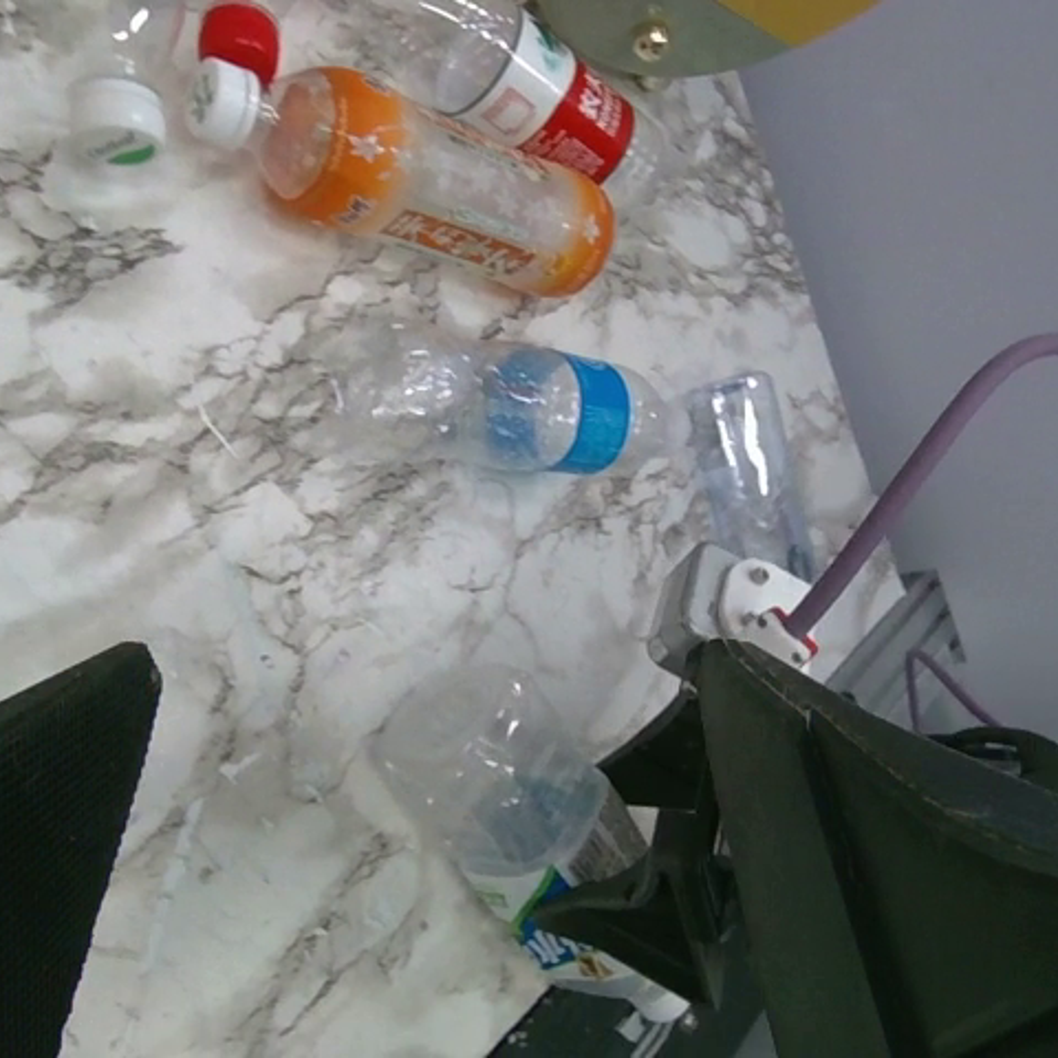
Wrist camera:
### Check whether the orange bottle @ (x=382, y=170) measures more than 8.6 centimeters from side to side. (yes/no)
no

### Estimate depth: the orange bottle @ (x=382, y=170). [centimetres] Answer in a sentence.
The orange bottle @ (x=382, y=170) lies at roughly 39.3 centimeters from the camera.

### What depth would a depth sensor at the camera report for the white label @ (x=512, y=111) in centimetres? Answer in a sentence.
From the look of it, the white label @ (x=512, y=111) is 48.3 centimeters from the camera.

